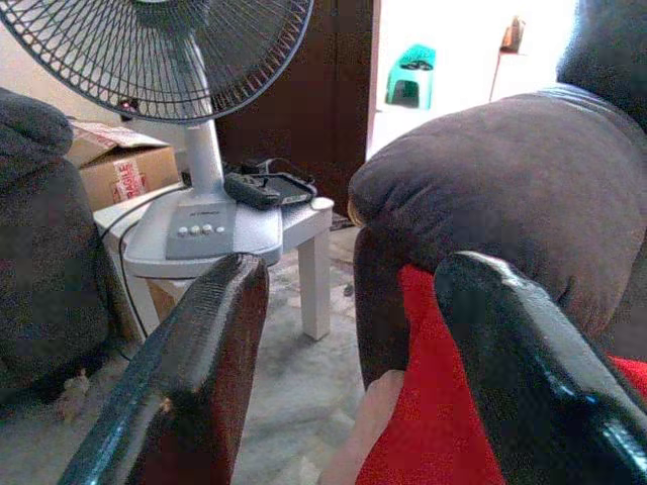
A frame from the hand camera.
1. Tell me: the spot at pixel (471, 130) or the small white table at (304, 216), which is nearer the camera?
The spot at pixel (471, 130)
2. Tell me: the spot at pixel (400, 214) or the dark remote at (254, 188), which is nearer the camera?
The spot at pixel (400, 214)
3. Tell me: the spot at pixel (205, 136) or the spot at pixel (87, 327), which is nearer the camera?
The spot at pixel (205, 136)
